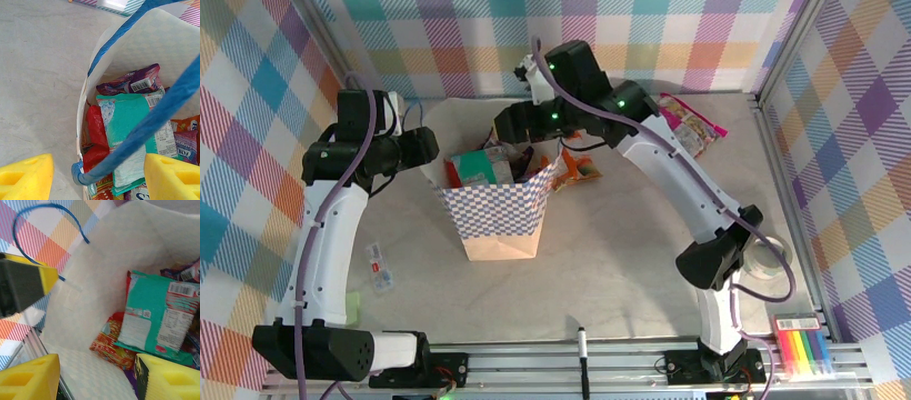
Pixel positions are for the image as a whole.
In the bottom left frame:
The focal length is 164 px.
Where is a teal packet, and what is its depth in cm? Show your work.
Pixel: (154, 312)
Endpoints: (125, 308), (191, 322)
Size in the image = √((191 - 125)² + (322 - 308)²) = 67 px
Actual size ≈ 11.2 cm
Distance = focal length × actual size / size in the image = 164 × 11.2 / 67 = 27.4 cm
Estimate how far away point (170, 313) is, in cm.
26.2
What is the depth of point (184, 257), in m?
0.31
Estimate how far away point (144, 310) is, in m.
0.29
